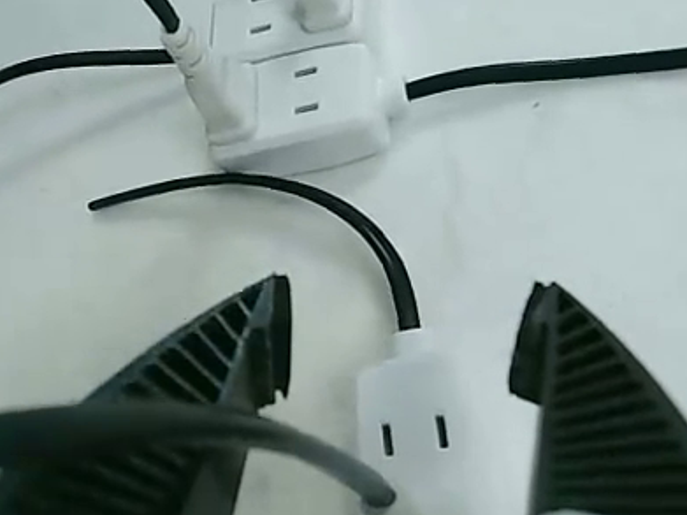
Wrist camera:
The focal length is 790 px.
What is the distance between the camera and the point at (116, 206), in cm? The camera is 25.6 centimeters from the point at (116, 206).
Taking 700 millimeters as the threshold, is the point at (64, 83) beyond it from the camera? No
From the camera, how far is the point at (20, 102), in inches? The point at (20, 102) sits about 11.5 inches away.
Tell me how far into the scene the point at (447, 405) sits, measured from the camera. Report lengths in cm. It's about 18.9 centimeters away.
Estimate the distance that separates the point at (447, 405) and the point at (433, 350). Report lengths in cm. Estimated: 1.4 centimeters.
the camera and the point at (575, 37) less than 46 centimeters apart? Yes
